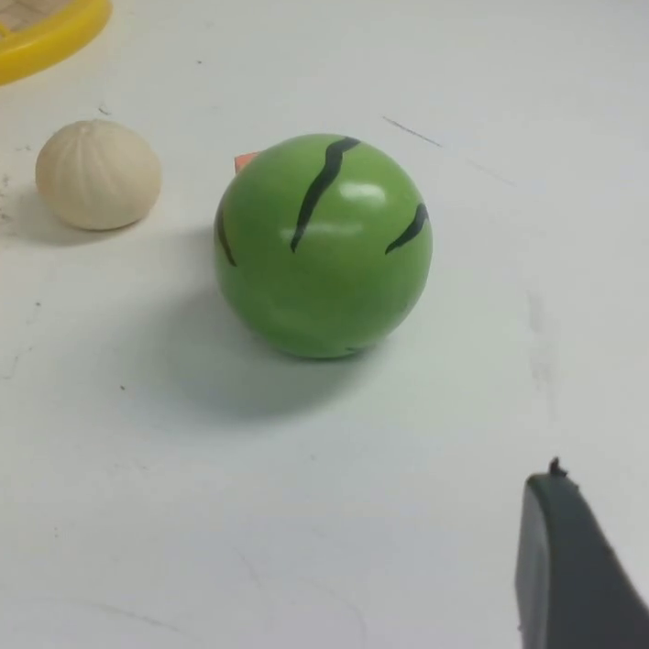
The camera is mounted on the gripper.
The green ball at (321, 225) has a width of 7.2 cm.
